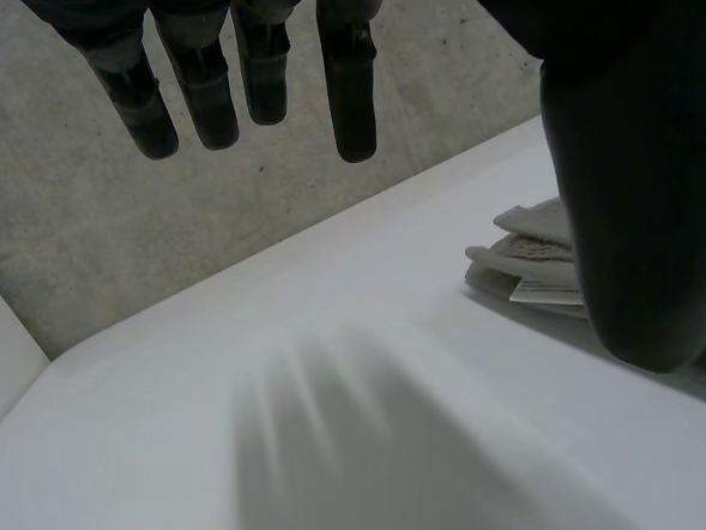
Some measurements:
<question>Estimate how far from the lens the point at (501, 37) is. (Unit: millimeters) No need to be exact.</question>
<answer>681 mm</answer>
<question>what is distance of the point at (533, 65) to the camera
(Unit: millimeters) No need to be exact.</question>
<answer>701 mm</answer>
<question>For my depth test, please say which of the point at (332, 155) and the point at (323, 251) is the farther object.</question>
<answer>The point at (332, 155)</answer>
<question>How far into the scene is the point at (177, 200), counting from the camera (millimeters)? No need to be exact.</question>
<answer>616 mm</answer>
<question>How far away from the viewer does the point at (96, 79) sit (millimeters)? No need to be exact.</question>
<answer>562 mm</answer>
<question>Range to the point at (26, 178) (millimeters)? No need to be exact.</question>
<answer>566 mm</answer>
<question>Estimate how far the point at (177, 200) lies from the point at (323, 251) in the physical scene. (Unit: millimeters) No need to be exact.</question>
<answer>224 mm</answer>
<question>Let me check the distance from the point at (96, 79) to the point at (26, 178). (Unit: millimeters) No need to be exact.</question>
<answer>145 mm</answer>
